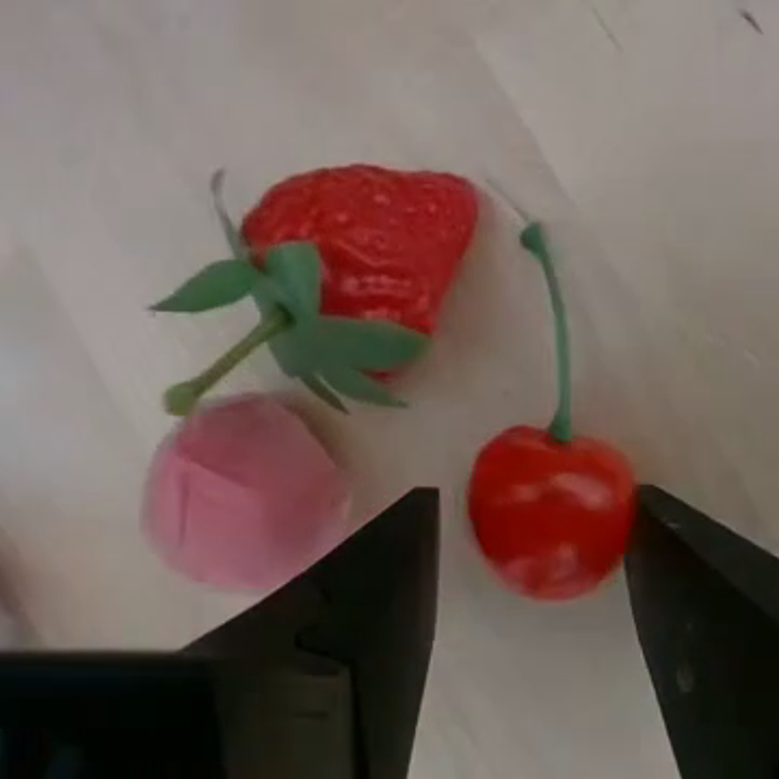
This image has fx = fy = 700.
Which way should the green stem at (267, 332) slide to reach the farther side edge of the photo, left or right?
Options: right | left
right
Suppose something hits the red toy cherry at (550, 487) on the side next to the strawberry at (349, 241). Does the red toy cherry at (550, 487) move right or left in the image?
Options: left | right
right
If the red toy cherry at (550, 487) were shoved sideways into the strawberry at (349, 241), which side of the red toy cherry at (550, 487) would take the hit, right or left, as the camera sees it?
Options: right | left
left
